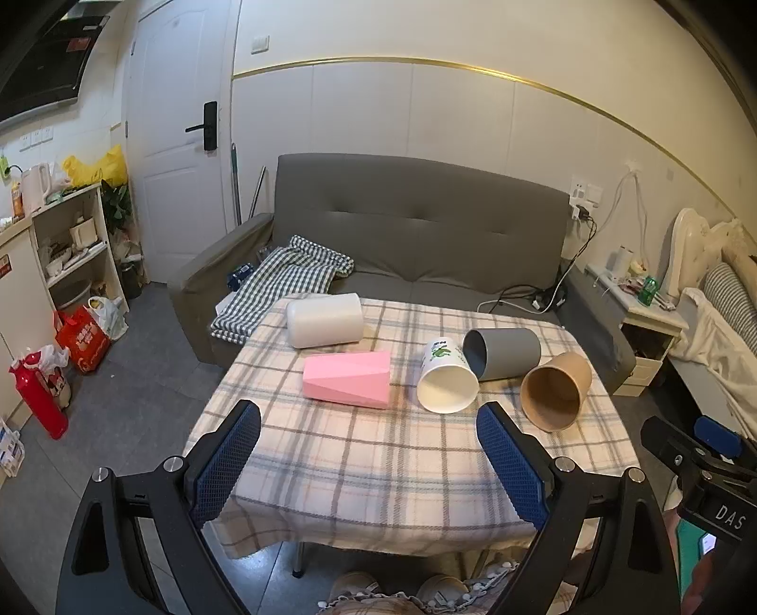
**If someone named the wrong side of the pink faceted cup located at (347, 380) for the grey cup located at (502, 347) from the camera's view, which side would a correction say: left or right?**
right

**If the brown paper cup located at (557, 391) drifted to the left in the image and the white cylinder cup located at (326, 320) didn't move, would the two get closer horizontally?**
yes

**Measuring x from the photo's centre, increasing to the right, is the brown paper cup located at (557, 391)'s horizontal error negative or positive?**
positive

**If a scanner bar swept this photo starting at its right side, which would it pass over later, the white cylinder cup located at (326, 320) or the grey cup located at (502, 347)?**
the white cylinder cup

